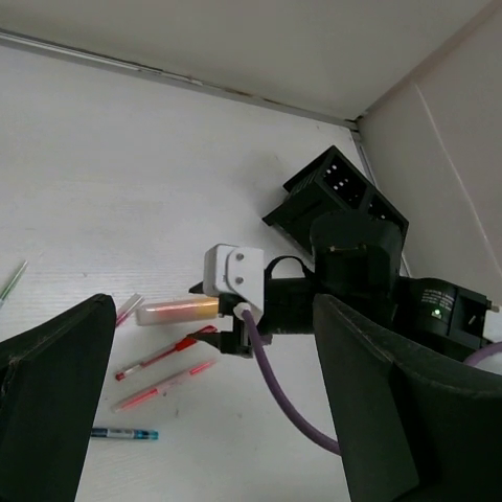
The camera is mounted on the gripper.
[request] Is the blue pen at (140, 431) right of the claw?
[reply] no
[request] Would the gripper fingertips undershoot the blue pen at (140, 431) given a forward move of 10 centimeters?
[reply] no
